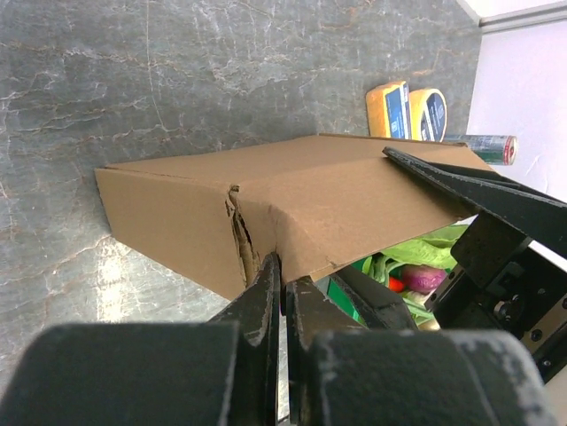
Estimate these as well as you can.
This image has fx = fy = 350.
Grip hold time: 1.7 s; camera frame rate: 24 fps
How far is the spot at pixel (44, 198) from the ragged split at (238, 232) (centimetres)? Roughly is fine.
19 cm
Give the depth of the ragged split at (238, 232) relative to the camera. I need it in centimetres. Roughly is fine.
15 cm
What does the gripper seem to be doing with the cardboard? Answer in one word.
Folding
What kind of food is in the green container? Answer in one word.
Vegetables
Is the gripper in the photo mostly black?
Yes, mostly black
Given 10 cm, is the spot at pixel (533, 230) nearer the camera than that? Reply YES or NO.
NO
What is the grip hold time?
1.7 s
